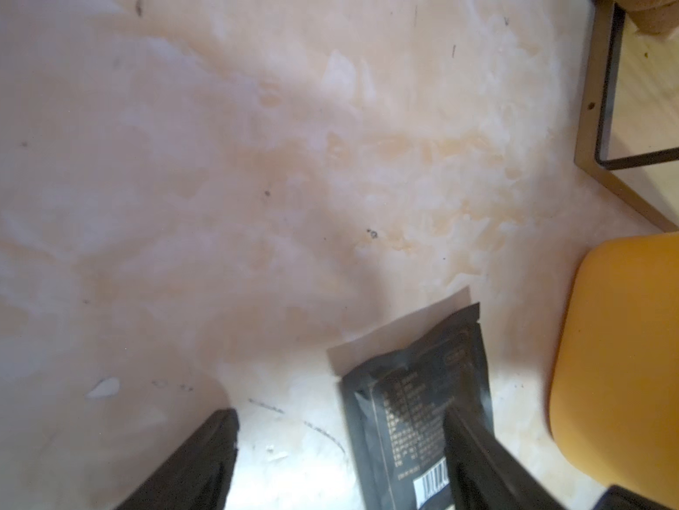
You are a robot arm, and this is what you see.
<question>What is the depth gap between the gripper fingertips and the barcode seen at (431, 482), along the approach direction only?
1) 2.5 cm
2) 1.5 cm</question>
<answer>2</answer>
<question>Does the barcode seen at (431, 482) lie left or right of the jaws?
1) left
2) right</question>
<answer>2</answer>
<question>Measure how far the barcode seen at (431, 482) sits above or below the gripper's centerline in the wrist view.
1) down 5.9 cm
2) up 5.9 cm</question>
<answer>1</answer>
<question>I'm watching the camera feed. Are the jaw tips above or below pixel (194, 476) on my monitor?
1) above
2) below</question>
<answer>1</answer>
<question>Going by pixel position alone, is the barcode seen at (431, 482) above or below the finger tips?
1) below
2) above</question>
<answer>1</answer>
